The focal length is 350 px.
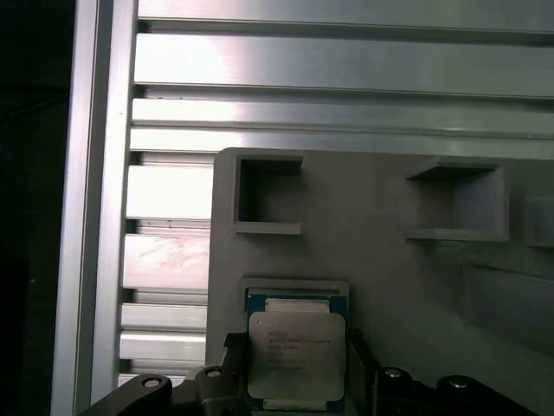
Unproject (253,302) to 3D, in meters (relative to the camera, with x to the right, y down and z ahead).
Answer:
(-0.010, 0.042, 0.159)

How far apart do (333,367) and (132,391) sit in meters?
0.085

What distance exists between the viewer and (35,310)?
1.014 metres

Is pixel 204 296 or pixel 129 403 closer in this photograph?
pixel 129 403

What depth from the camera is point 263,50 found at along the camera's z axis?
203 millimetres

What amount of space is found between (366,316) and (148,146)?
0.158 m

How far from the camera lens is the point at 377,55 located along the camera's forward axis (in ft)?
0.666

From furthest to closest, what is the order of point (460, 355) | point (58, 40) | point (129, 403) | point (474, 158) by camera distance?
1. point (58, 40)
2. point (460, 355)
3. point (474, 158)
4. point (129, 403)

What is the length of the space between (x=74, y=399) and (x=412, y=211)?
0.714ft

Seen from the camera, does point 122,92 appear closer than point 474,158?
No

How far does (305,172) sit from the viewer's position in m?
0.192

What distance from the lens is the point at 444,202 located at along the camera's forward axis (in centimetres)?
19.1

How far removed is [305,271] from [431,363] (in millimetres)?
86

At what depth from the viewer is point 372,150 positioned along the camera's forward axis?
7.91 inches

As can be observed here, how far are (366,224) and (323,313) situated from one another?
0.061 m

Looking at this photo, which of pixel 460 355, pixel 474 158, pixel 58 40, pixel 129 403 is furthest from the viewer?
pixel 58 40

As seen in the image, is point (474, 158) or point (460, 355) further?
point (460, 355)

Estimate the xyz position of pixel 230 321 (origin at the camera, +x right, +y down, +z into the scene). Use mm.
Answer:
(-24, 60, 187)

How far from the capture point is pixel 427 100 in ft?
0.664

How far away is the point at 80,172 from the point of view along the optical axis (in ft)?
0.650

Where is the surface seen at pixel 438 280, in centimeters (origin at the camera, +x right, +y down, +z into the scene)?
(9.0, 3.8, 18.9)

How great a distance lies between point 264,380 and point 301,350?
0.81 inches

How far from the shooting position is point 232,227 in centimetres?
15.0
